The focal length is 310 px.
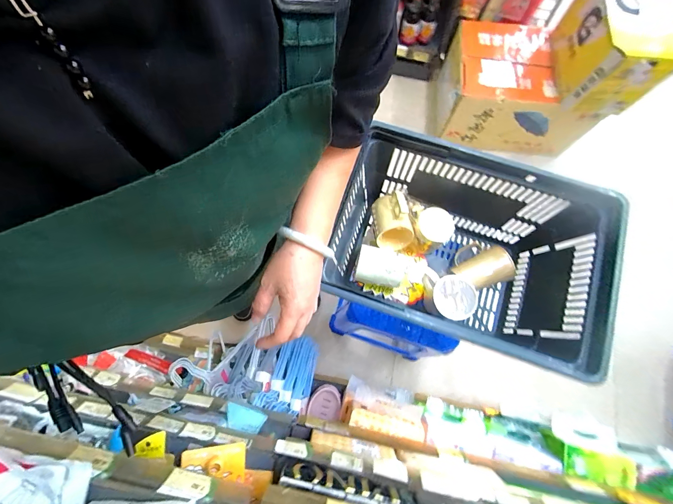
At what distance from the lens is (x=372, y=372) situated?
111.8cm

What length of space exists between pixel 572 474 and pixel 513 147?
40.92 inches

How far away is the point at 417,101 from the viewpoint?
1365 mm

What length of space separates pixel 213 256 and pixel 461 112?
48.70 inches

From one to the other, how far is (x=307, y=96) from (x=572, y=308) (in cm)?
58.7

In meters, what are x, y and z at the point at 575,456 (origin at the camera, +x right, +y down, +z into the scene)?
(0.581, 0.499, 0.742)

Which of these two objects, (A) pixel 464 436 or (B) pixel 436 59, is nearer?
(A) pixel 464 436

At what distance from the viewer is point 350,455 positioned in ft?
1.931

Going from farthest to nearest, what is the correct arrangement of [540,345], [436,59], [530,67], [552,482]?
[436,59] → [530,67] → [552,482] → [540,345]

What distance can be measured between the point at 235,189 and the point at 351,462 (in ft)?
1.882

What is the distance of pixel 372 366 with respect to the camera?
1.132 m

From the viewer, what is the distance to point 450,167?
22.90 inches

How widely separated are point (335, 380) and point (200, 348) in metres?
0.450

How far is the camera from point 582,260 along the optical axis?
54.8 centimetres

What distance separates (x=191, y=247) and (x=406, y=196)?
0.524 meters

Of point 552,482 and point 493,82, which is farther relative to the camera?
point 493,82

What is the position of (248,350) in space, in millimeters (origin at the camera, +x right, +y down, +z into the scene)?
(-278, 313, 967)

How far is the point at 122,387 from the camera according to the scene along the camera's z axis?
2.452ft

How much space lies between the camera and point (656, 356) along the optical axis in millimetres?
1058

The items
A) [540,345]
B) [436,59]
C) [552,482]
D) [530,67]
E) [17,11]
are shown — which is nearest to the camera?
[17,11]

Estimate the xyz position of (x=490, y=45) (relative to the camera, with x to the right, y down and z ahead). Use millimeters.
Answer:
(552, -744, 1096)

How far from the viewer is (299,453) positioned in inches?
21.96
